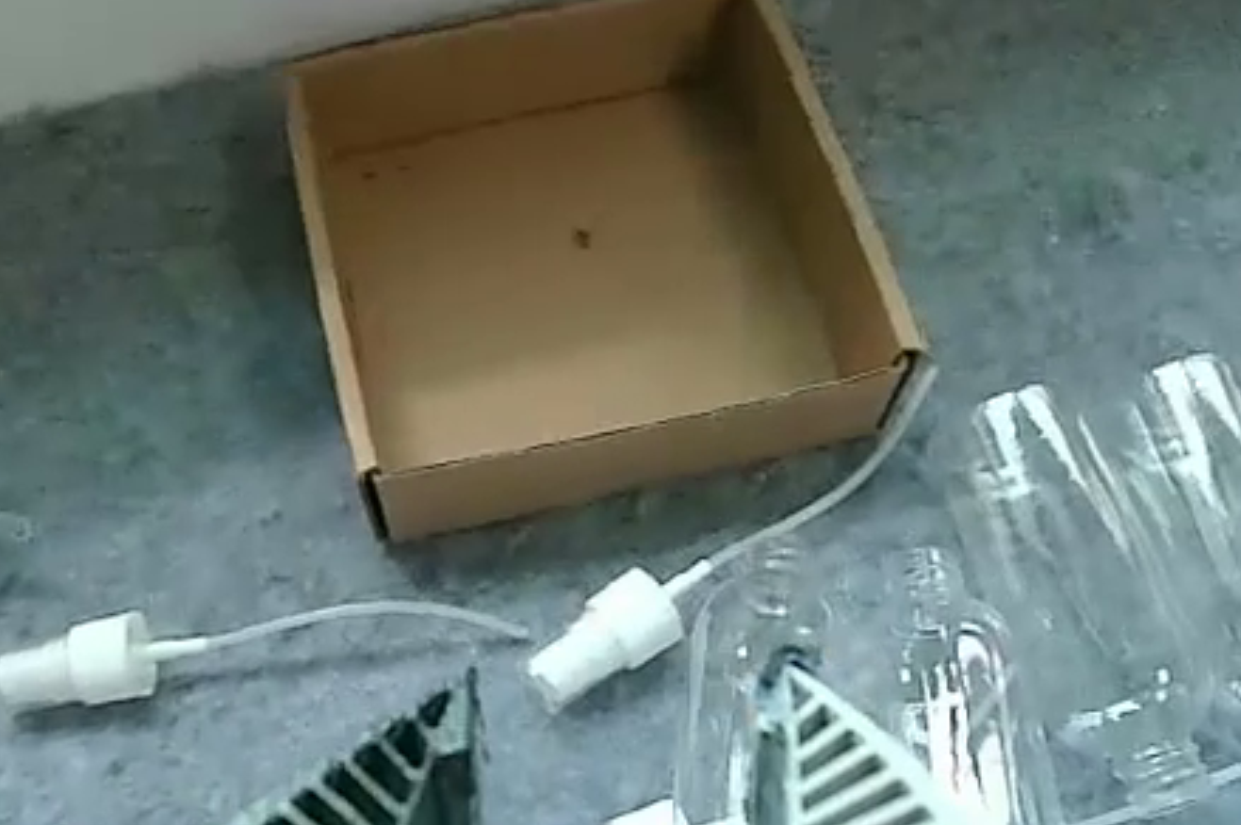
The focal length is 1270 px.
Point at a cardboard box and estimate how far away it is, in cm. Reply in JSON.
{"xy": [586, 275], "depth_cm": 41.0}
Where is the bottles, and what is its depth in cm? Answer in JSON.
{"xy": [1067, 555], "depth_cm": 35.3}
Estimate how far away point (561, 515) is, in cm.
37.2
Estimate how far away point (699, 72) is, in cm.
43.3
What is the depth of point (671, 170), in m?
0.43
